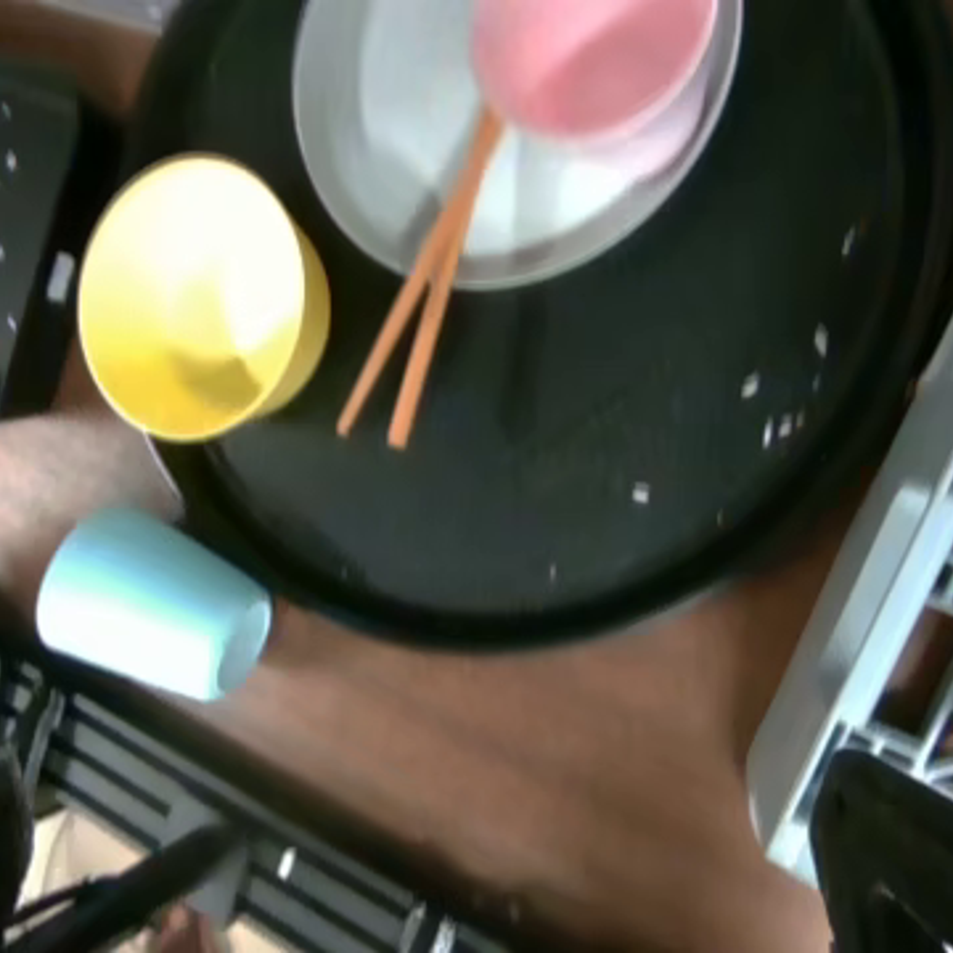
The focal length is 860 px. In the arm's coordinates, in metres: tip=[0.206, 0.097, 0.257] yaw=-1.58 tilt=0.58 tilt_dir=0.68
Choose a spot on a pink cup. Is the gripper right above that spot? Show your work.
Pink cup: at (589, 64)
Spot straight below the gripper: (670, 575)
Error right in the picture ≈ -0.015 m
Error up in the picture ≈ 0.164 m
Picture right, in the arm's axes = (cos(yaw), sin(yaw)) = (cos(-1.58), sin(-1.58)) = (-0.009, -1.000)
Picture up, in the arm's axes = (-sin(yaw), cos(yaw)) = (1.000, -0.009)
Move = error right × picture right + error up × picture up = -0.015 × (-0.009, -1.000) + 0.164 × (1.000, -0.009) = (0.164, 0.014) m
New position = tip + move = (0.206, 0.097) + (0.164, 0.014) = (0.370, 0.111) m
Length of the move = √(0.164² + 0.014²) = 0.165 m
Lined up (within 0.02 m)? 0.165 ≥ 0.02, so no
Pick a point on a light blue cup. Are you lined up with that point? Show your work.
Light blue cup: at (154, 610)
Spot straight below the gripper: (670, 575)
Error right in the picture ≈ -0.207 m
Error up in the picture ≈ -0.020 m
Picture right, in the arm's axes = (cos(yaw), sin(yaw)) = (cos(-1.58), sin(-1.58)) = (-0.009, -1.000)
Picture up, in the arm's axes = (-sin(yaw), cos(yaw)) = (1.000, -0.009)
Move = error right × picture right + error up × picture up = -0.207 × (-0.009, -1.000) + (-0.020) × (1.000, -0.009) = (-0.018, 0.207) m
New position = tip + move = (0.206, 0.097) + (-0.018, 0.207) = (0.188, 0.304) m
Length of the move = √((-0.018)² + 0.207²) = 0.208 m
Lined up (within 0.02 m)? 0.208 ≥ 0.02, so no
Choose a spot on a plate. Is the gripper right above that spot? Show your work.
Plate: at (390, 101)
Spot straight below the gripper: (670, 575)
Error right in the picture ≈ -0.119 m
Error up in the picture ≈ 0.205 m
Picture right, in the arm's axes = (cos(yaw), sin(yaw)) = (cos(-1.58), sin(-1.58)) = (-0.009, -1.000)
Picture up, in the arm's axes = (-sin(yaw), cos(yaw)) = (1.000, -0.009)
Move = error right × picture right + error up × picture up = -0.119 × (-0.009, -1.000) + 0.205 × (1.000, -0.009) = (0.206, 0.117) m
New position = tip + move = (0.206, 0.097) + (0.206, 0.117) = (0.412, 0.214) m
Length of the move = √(0.206² + 0.117²) = 0.237 m
Lined up (within 0.02 m)? 0.237 ≥ 0.02, so no
